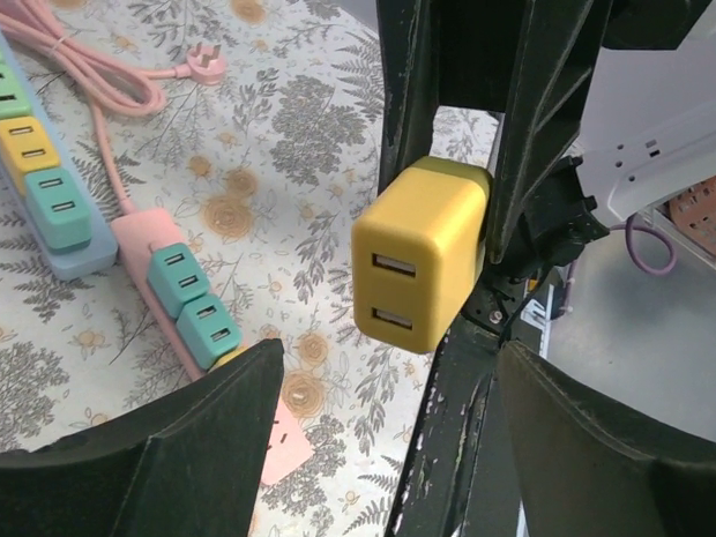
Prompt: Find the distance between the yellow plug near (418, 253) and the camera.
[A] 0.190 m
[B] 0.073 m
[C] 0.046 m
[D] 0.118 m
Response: D

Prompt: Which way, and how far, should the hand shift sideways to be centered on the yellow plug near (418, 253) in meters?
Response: 0.007 m right

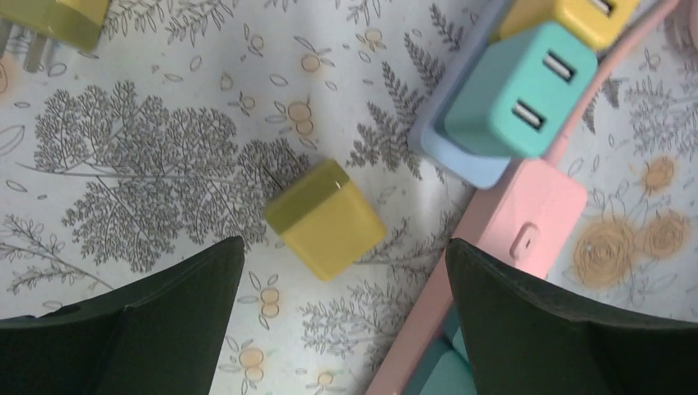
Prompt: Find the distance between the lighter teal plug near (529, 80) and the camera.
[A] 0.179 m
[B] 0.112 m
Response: B

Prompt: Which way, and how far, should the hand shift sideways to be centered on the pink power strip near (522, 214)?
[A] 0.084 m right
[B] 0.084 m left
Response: A

